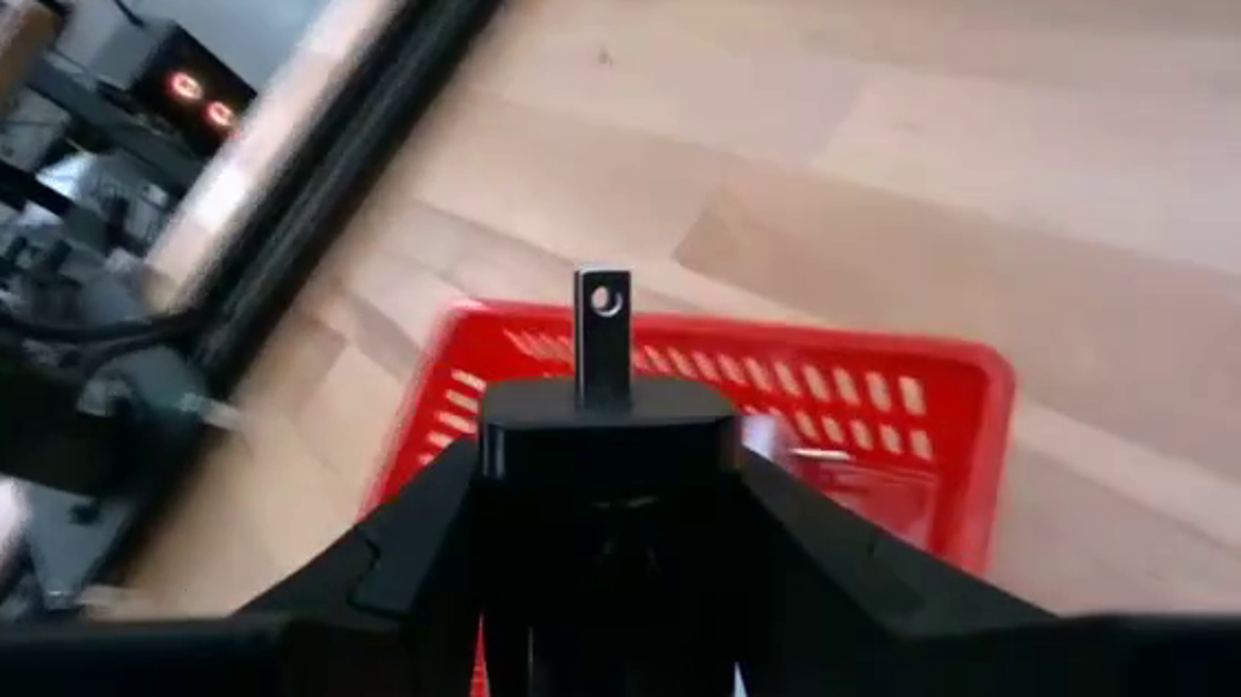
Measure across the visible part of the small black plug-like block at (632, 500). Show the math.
Actual span ≈ 2.8 cm
Edge pixels: (480, 500), (718, 500)
Span in pixels = 718 − 480 = 238 px
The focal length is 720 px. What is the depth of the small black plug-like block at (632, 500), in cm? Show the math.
Distance from the camera = focal length × actual span / span in pixels = 720 × 2.8 / 238 = 8.5 cm
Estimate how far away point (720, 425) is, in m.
0.084
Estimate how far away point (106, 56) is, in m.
2.083
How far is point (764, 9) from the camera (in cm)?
28.2
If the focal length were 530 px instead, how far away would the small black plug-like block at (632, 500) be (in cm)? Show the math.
Distance from the camera = focal length × actual span / span in pixels = 530 × 2.8 / 238 = 6.2 cm
